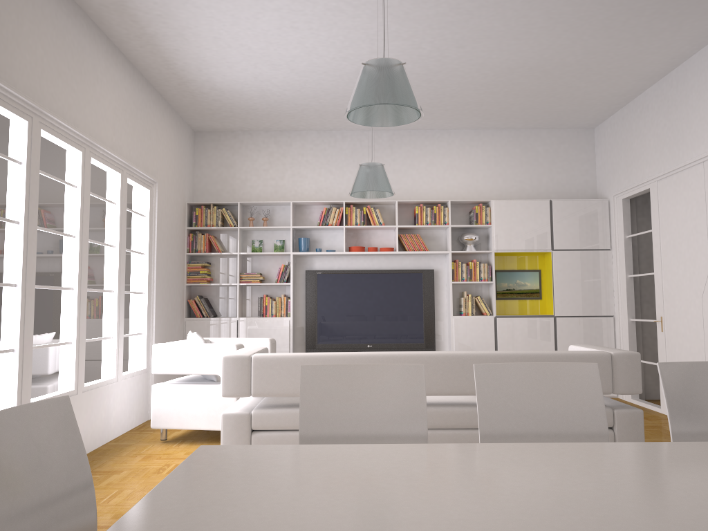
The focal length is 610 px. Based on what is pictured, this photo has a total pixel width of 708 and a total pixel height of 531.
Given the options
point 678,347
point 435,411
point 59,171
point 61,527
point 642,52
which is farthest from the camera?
point 678,347

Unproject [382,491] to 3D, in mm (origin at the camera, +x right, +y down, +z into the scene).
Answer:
(66, 552, 1415)

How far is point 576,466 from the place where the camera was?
1.62m

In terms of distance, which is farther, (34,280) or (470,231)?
(470,231)

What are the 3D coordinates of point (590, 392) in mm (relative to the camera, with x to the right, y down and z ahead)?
(886, 524, 2300)

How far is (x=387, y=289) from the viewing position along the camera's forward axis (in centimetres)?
788

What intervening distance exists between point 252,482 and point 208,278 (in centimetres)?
647

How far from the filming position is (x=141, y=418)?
20.0 ft

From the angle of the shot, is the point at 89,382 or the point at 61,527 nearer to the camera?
the point at 61,527

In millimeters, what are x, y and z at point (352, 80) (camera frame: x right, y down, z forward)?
(-11, -1799, 6408)

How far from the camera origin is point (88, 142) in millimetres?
4880

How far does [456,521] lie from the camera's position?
1.22m

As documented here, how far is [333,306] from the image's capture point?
309 inches

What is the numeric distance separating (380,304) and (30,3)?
201 inches

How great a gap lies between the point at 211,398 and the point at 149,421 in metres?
1.49

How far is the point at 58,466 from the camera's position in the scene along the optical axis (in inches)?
57.4

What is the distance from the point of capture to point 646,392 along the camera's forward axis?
7.40m

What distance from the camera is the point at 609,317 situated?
25.0 ft

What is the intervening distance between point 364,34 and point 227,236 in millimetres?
3630

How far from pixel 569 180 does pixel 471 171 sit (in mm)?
1303

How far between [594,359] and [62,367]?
3749 millimetres

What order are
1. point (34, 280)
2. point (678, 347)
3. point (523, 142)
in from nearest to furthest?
point (34, 280) < point (678, 347) < point (523, 142)

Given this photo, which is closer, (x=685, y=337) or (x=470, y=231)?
(x=685, y=337)
